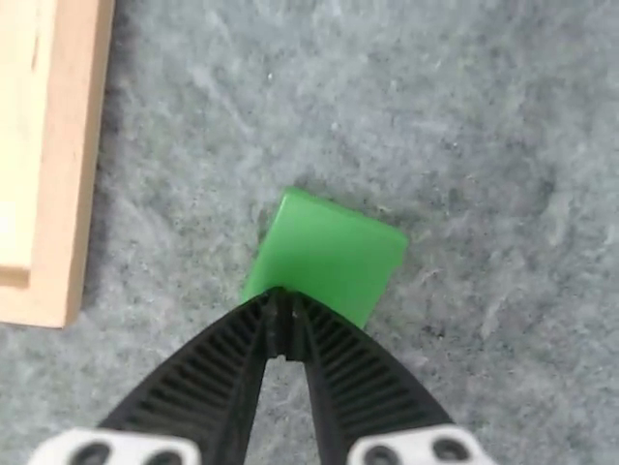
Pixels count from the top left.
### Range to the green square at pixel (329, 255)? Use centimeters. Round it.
12 centimeters

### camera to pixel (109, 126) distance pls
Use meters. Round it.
0.11 meters

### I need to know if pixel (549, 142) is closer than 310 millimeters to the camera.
yes

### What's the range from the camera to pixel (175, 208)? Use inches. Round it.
5 inches

